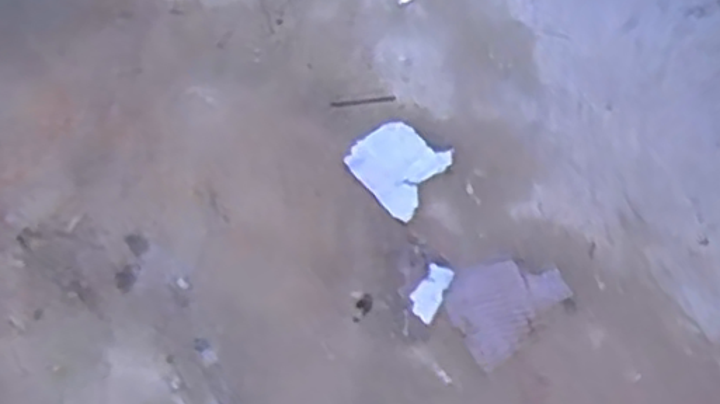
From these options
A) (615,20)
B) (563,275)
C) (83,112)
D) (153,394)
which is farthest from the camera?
(615,20)

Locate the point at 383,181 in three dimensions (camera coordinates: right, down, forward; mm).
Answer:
(24, -20, 852)

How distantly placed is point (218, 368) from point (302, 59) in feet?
1.27

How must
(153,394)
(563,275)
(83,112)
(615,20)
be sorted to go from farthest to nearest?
1. (615,20)
2. (83,112)
3. (563,275)
4. (153,394)

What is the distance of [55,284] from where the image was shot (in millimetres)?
767

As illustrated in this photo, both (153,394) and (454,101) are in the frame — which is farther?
(454,101)

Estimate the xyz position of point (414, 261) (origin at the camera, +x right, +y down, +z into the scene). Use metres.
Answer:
(0.051, 0.055, 0.789)

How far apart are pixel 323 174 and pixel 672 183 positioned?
1.152 feet

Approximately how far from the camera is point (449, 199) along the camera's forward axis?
2.740ft

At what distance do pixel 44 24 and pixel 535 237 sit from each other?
621 mm

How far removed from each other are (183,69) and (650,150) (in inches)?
20.09

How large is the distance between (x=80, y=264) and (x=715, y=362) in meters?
0.56

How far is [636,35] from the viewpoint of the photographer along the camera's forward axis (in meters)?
0.99

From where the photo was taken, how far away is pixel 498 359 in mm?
727

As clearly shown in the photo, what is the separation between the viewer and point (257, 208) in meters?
0.84

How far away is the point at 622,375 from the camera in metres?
0.71

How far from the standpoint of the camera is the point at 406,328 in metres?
0.74

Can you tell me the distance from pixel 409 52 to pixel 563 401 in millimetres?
449

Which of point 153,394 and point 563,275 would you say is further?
point 563,275

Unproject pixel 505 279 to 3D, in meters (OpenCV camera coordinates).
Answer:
(0.132, 0.070, 0.774)

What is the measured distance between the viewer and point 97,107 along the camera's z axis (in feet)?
3.02

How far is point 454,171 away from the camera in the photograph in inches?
33.85

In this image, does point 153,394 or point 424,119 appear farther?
point 424,119
